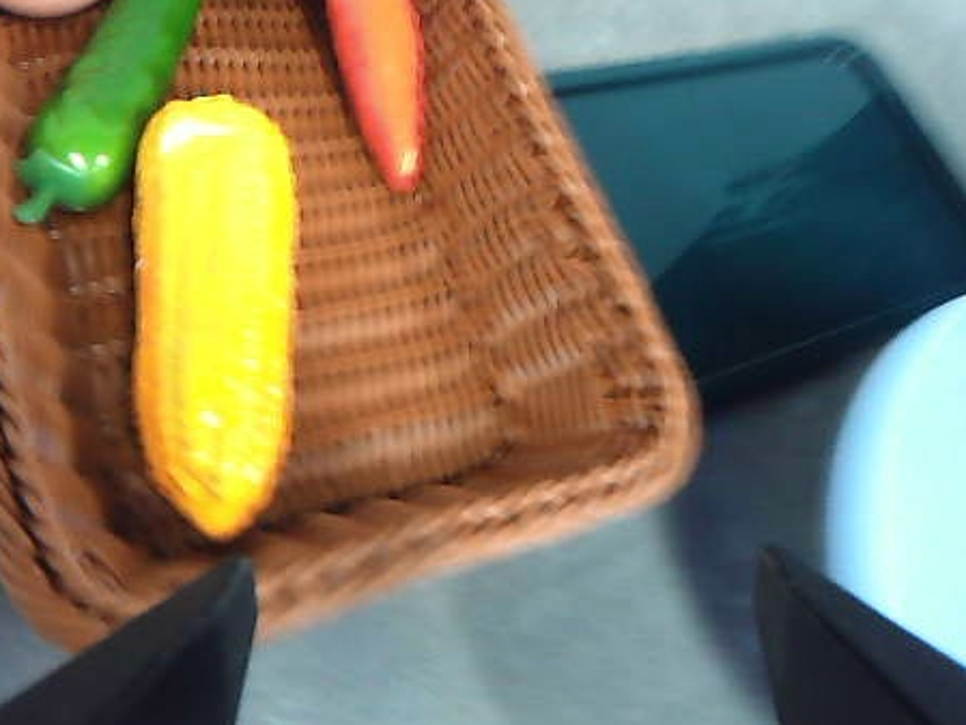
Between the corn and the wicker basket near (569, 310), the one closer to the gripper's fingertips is the corn.
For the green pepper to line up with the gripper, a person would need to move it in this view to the right.
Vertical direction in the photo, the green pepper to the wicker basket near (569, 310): down.
